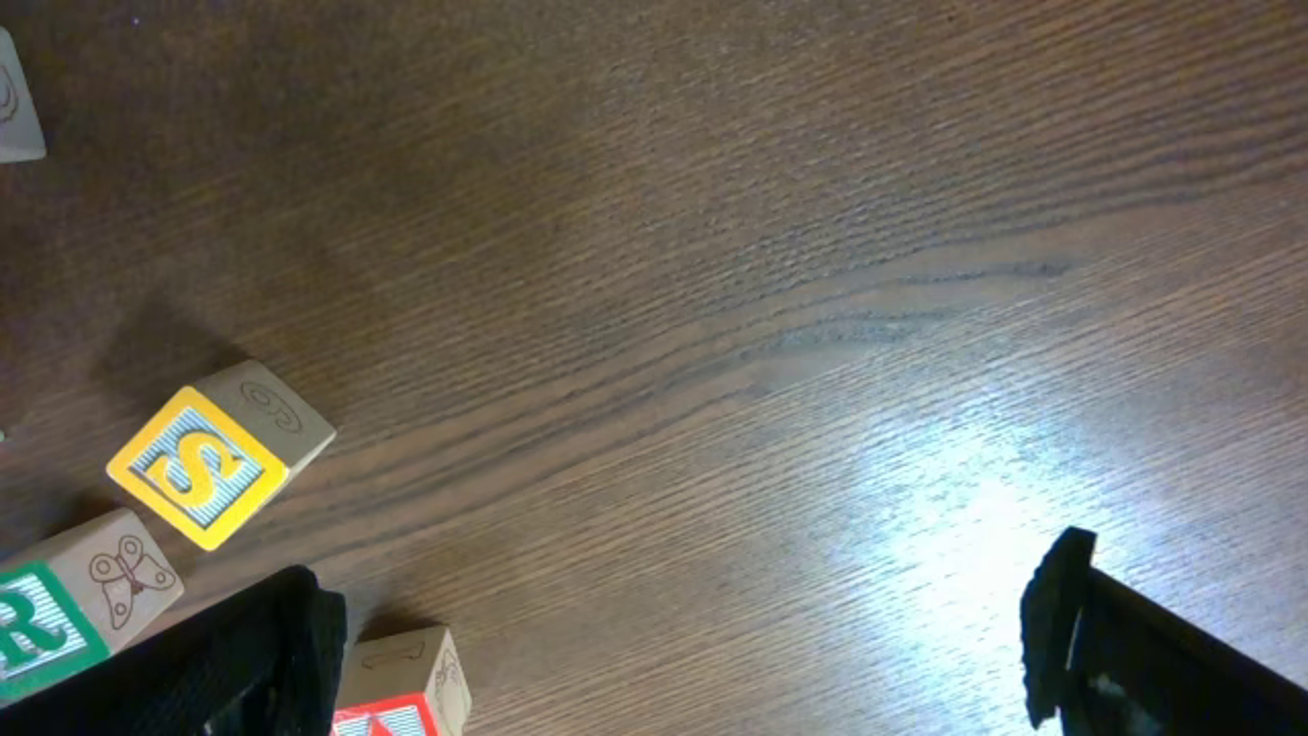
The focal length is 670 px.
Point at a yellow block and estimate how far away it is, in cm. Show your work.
Location: (193, 467)
Edges: (147, 426), (250, 516)
Apparent size = √((250 - 147)² + (516 - 426)²) = 137 px
Physical size ≈ 3.1 cm
Depth = focal length · physical size / apparent size = 670 · 3.1 / 137 = 15.2 cm
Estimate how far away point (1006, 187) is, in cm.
18.8
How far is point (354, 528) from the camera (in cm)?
19.2
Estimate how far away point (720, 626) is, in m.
0.210
